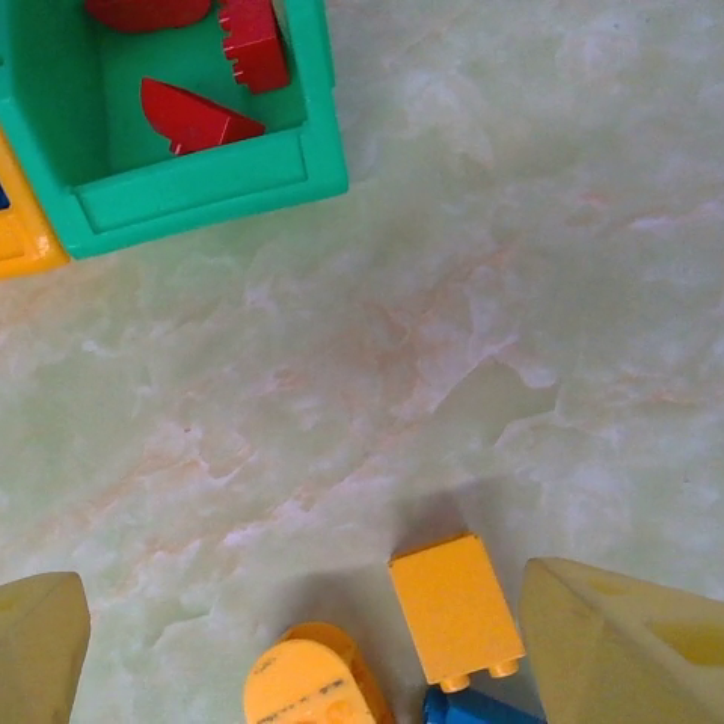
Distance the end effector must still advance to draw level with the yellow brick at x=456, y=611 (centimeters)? About 6.6 centimeters.
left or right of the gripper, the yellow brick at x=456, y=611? Right!
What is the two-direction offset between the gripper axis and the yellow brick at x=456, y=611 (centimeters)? 5.0 centimeters right; 7.7 centimeters down.
